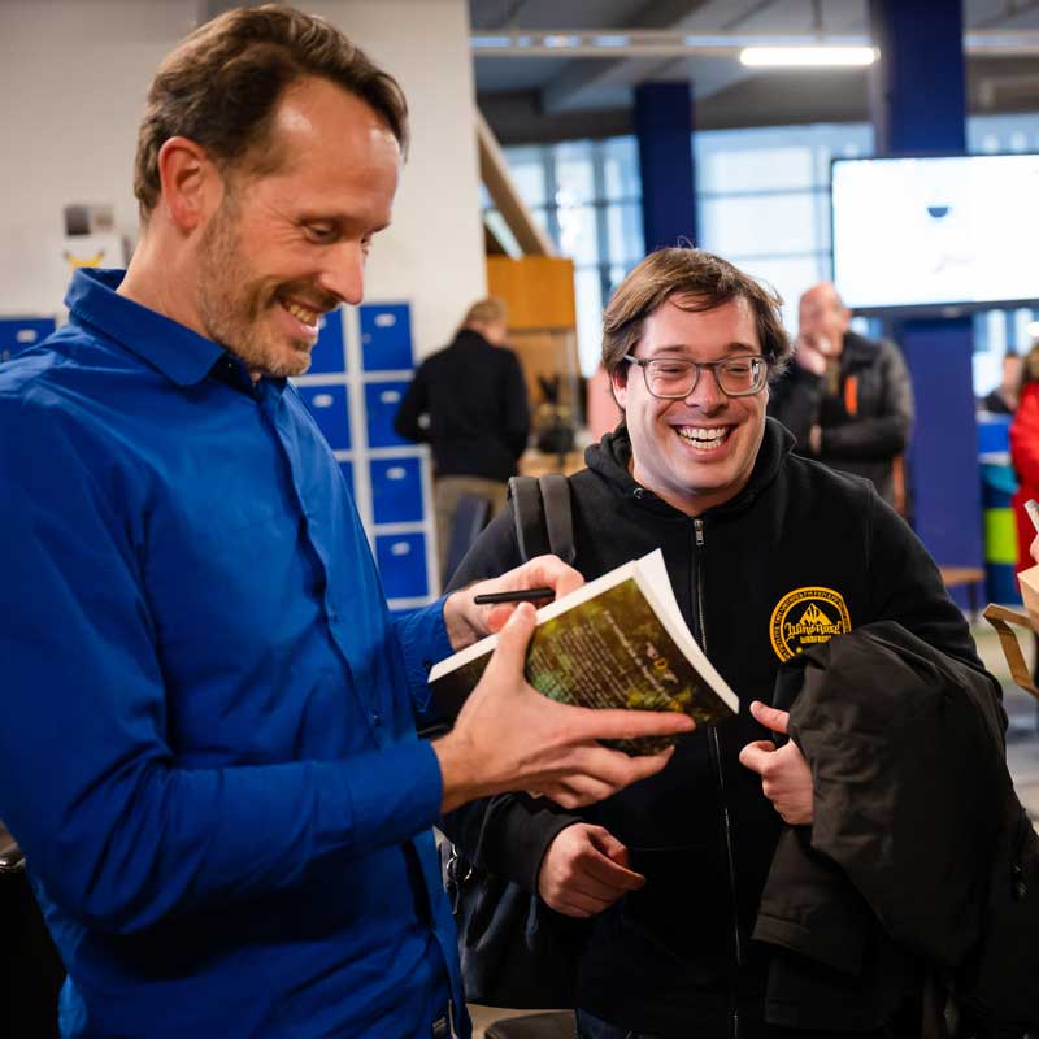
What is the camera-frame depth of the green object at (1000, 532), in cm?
851.6
